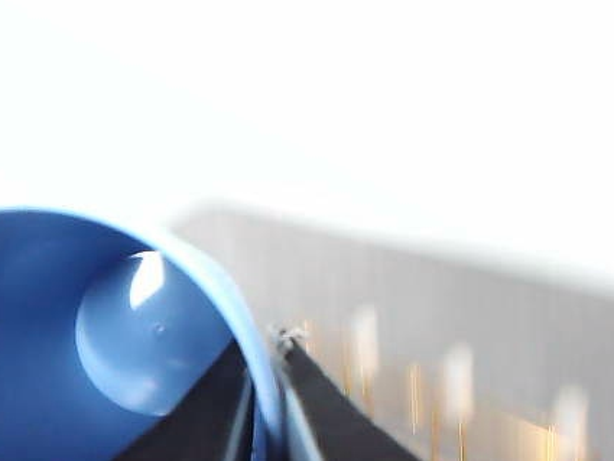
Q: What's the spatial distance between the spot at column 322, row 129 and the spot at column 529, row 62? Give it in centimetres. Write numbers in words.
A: twenty-four centimetres
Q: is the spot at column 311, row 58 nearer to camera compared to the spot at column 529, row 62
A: no
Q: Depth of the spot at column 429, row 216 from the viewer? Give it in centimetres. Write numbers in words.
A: seventy-eight centimetres
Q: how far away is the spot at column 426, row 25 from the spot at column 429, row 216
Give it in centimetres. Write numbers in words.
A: twenty-two centimetres
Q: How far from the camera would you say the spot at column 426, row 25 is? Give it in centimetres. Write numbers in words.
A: sixty-eight centimetres
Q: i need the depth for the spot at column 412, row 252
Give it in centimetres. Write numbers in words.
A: seventy-five centimetres
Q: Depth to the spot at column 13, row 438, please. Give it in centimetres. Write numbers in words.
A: sixteen centimetres
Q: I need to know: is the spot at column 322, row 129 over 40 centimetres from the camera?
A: yes
